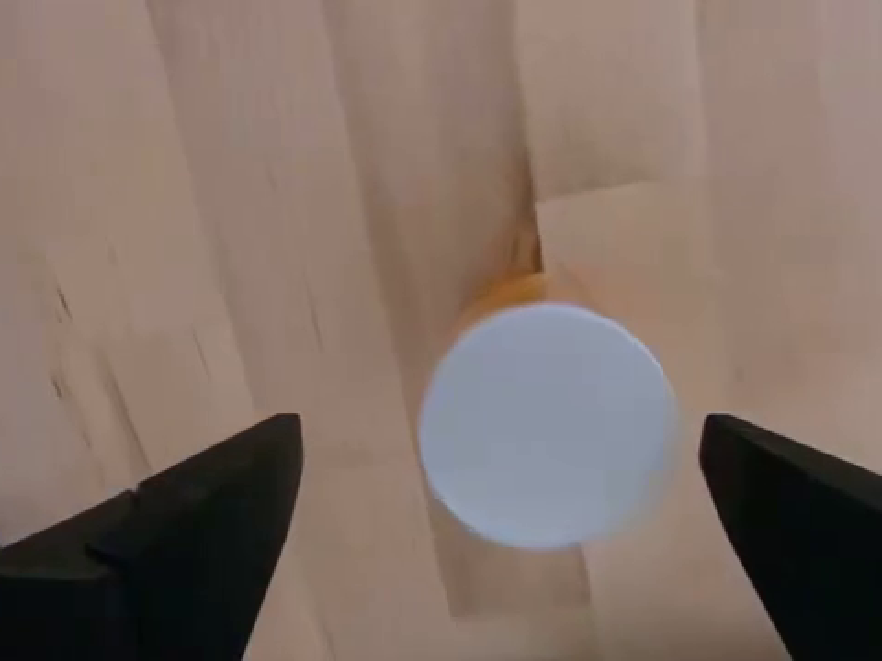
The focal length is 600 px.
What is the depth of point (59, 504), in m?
0.18
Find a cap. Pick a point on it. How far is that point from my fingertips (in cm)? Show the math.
Where the fingertips would meet: pixel (512, 436), depth: about 10.9 cm
Cap: pixel (548, 423), depth: about 9.4 cm
Ahead = object depth - fingertip depth = 9.4 - 10.9 = -1.5 cm
Right of the fingertips: about 0.4 cm
Down from the fingertips: about -0.4 cm
Straight-line distance = sqrt(ahead^2 + right^2 + down^2) = sqrt((-1.5)^2 + 0.4^2 + (-0.4)^2) = 1.6 cm
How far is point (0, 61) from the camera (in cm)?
15.4
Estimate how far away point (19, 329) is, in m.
0.17
